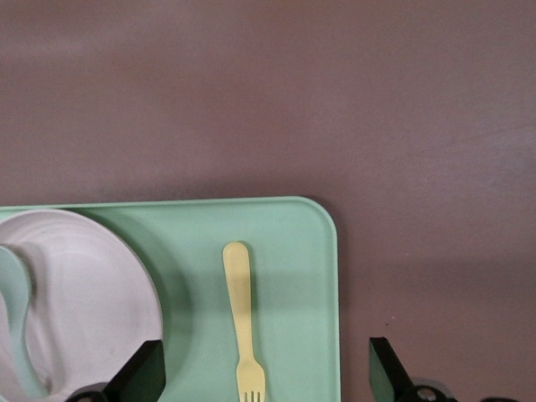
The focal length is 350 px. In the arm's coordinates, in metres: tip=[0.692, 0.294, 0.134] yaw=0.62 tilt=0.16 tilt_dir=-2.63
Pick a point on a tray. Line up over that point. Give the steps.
Tray: at (297, 271)
Going straight down, the gripper lands at: (300, 272)
Gap right in the image ≈ -0.002 m
Gap up in the image ≈ 0.002 m
Image right, in the arm's axes = (cos(yaw), sin(yaw)) = (cos(0.62), sin(0.62)) = (0.814, 0.581)
Image up, in the arm's axes = (-sin(yaw), cos(yaw)) = (-0.581, 0.814)
Move = gap right × image right + gap up × image up = -0.002 × (0.814, 0.581) + 0.002 × (-0.581, 0.814) = (-0.003, 0.000) m
Goal = tip + move = (0.692, 0.294) + (-0.003, 0.000) = (0.689, 0.294) m
Length of the move = √((-0.003)² + 0.000²) = 0.003 m
Lined up before the move (within 0.02 m)? 0.003 < 0.02, so yes
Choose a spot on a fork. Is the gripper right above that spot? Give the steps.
Fork: at (244, 328)
Going straight down, the gripper lands at: (300, 272)
Gap right in the image ≈ -0.050 m
Gap up in the image ≈ -0.051 m
Image right, in the arm's axes = (cos(yaw), sin(yaw)) = (cos(0.62), sin(0.62)) = (0.814, 0.581)
Image up, in the arm's axes = (-sin(yaw), cos(yaw)) = (-0.581, 0.814)
Move = gap right × image right + gap up × image up = -0.050 × (0.814, 0.581) + (-0.051) × (-0.581, 0.814) = (-0.011, -0.071) m
Goal = tip + move = (0.692, 0.294) + (-0.011, -0.071) = (0.681, 0.223) m
Length of the move = √((-0.011)² + (-0.071)²) = 0.072 m
Lined up (within 0.02 m)? 0.072 ≥ 0.02, so no
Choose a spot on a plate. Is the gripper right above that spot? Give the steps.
Plate: at (82, 298)
Going straight down, the gripper lands at: (300, 272)
Gap right in the image ≈ -0.203 m
Gap up in the image ≈ -0.028 m
Image right, in the arm's axes = (cos(yaw), sin(yaw)) = (cos(0.62), sin(0.62)) = (0.814, 0.581)
Image up, in the arm's axes = (-sin(yaw), cos(yaw)) = (-0.581, 0.814)
Move = gap right × image right + gap up × image up = -0.203 × (0.814, 0.581) + (-0.028) × (-0.581, 0.814) = (-0.149, -0.141) m
Goal = tip + move = (0.692, 0.294) + (-0.149, -0.141) = (0.543, 0.153) m
Length of the move = √((-0.149)² + (-0.141)²) = 0.205 m
Lined up (within 0.02 m)? 0.205 ≥ 0.02, so no
